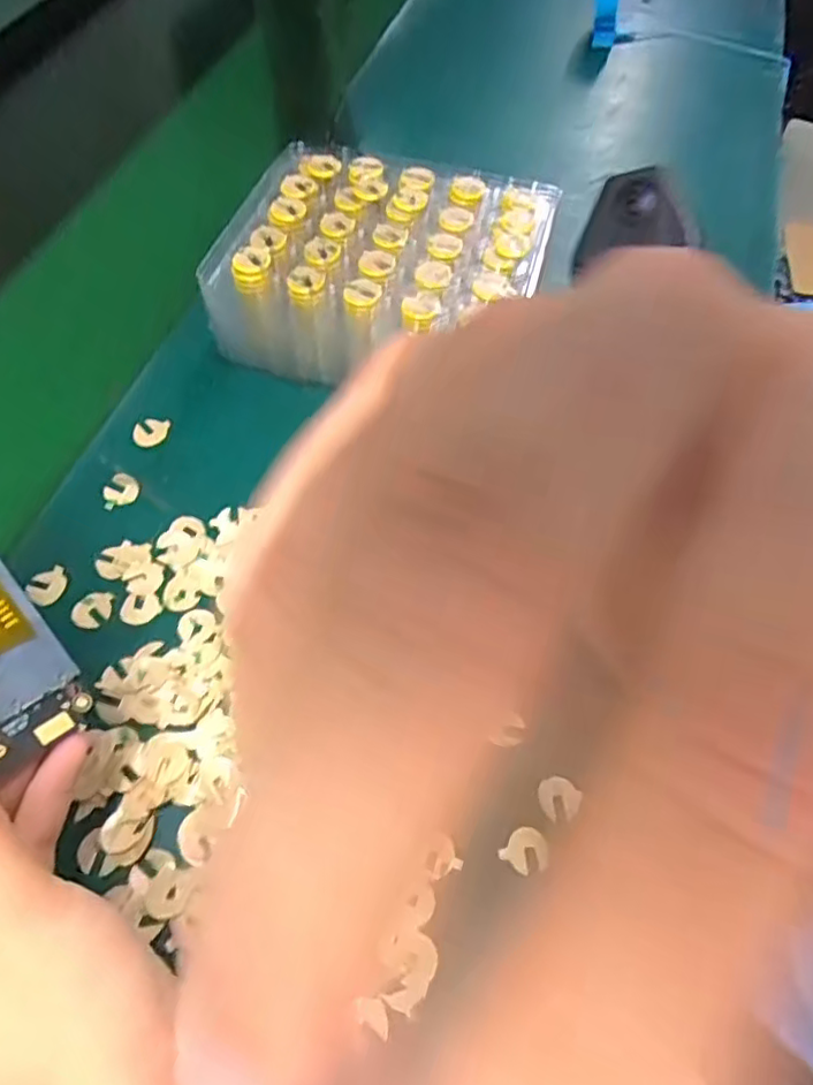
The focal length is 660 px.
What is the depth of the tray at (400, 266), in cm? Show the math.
Endpoints: (198, 266), (541, 266)
Physical size ≈ 20.2 cm
Apparent size = 541 − 198 = 343 px
Depth = focal length × physical size ÷ apparent size = 660 × 20.2 ÷ 343 = 38.9 cm
